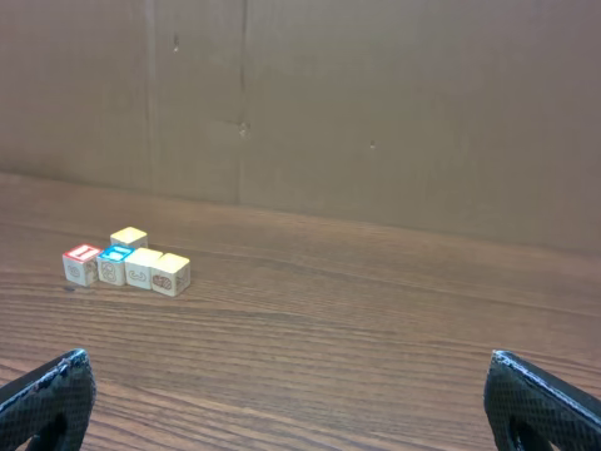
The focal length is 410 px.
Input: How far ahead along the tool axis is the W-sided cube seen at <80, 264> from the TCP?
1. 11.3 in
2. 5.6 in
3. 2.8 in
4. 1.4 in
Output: 1
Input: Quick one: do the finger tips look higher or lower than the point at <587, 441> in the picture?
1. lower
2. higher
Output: 2
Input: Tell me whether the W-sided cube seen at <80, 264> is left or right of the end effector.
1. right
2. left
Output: 2
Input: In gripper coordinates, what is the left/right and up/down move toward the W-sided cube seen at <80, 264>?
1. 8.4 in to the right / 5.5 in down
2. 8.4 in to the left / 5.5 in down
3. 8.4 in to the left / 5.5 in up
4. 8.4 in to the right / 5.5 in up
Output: 2
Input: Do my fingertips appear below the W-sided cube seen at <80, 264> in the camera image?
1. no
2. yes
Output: 2
